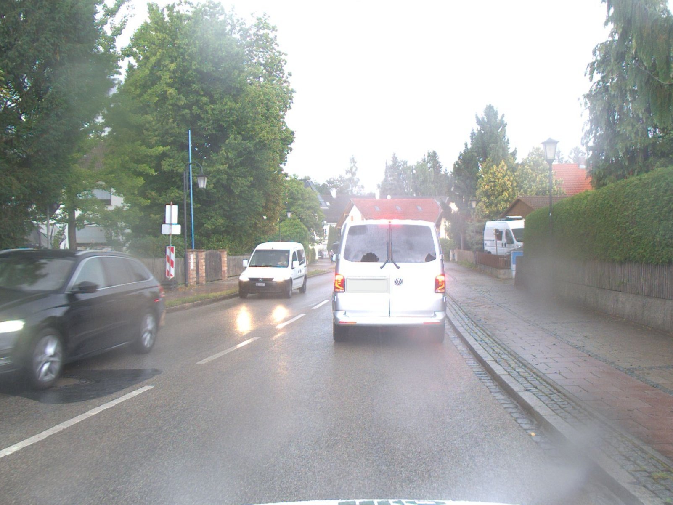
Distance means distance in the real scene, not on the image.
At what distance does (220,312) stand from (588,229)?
888cm

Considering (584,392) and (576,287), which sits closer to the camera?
(584,392)

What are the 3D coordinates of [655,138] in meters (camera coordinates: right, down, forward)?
(8.50, -2.91, 17.88)

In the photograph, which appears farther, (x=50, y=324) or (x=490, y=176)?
(x=490, y=176)

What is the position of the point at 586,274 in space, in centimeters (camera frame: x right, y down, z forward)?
(580, 48, 1558)

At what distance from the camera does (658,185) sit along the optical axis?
11.1m

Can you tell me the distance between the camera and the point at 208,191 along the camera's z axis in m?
31.1

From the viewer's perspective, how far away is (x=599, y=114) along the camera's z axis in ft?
61.3

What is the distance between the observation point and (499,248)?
38.3 metres

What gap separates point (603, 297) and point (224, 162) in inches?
842

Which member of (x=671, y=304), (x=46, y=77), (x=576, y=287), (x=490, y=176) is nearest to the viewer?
(x=671, y=304)

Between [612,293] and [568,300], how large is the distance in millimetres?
3473

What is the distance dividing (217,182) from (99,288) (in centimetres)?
2365

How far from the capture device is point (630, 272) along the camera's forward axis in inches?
498

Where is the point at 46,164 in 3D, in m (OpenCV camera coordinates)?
(-6.51, -1.89, 15.41)

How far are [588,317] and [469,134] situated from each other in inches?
1510

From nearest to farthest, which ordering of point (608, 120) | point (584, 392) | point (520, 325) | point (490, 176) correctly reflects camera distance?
1. point (584, 392)
2. point (520, 325)
3. point (608, 120)
4. point (490, 176)

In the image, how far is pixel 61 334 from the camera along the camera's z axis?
24.6 feet

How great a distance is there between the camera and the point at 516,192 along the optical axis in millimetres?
45082

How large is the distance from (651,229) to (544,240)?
8928 mm

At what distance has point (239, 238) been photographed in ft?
125

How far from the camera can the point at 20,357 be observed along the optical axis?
287 inches

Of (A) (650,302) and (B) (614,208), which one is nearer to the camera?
(A) (650,302)
